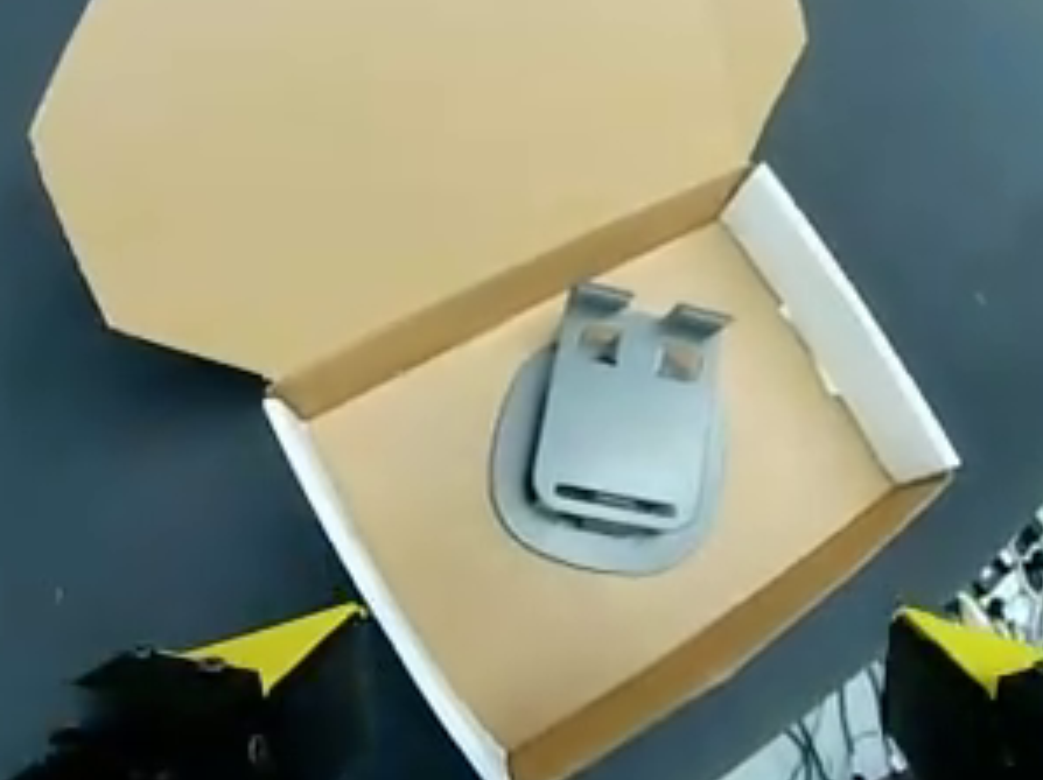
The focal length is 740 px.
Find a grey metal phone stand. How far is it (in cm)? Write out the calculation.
Position in the image: (607, 435)
Edge pixels: (589, 569), (632, 310)
Size in the image = √((632 - 589)² + (569 - 310)²) = 263 px
Physical size ≈ 9.2 cm
Distance = focal length × physical size / size in the image = 740 × 9.2 / 263 = 25.9 cm
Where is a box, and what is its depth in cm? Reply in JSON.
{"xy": [341, 208], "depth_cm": 19.9}
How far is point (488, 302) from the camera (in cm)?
24.7
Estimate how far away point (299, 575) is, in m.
0.225
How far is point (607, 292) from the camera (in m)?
0.254
